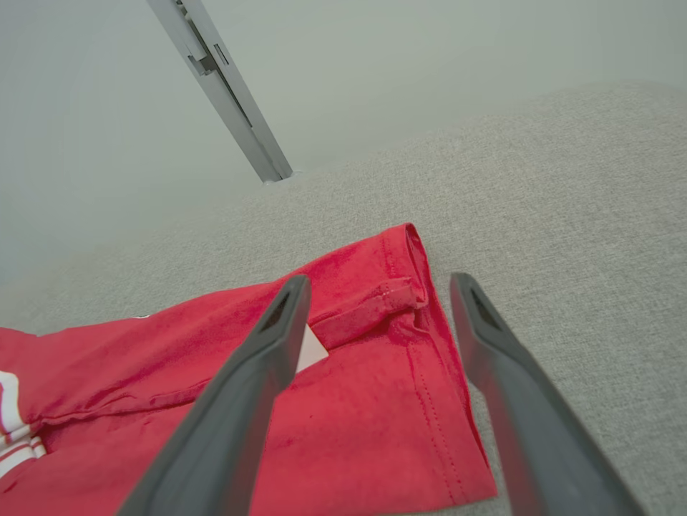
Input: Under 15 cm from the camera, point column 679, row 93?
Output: no
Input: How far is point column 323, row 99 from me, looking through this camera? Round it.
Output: approximately 68 cm
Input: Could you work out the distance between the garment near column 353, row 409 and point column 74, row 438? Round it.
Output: approximately 20 cm
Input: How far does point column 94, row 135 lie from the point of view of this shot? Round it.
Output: approximately 75 cm
